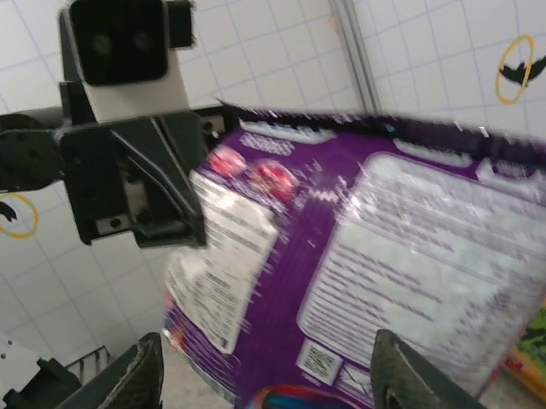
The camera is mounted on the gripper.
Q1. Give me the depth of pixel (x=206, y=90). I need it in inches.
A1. 30.3 in

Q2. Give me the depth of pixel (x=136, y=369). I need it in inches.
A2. 2.9 in

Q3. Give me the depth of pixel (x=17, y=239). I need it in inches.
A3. 25.8 in

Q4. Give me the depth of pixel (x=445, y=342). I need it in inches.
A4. 4.1 in

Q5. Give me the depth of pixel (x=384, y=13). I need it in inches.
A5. 31.1 in

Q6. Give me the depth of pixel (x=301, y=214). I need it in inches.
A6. 4.8 in

